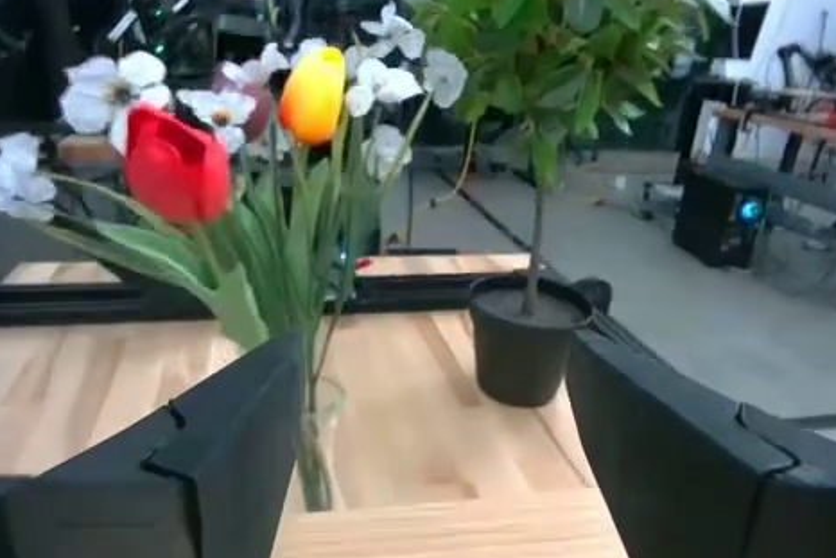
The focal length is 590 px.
Taking the red tulip at (x=176, y=167) as the reference point, is the yellow tulip at (x=309, y=103) to the right or to the left in the picture?
A. right
B. left

A.

Does the width of the yellow tulip at (x=309, y=103) exceed 7 cm?
A. No
B. Yes

A.

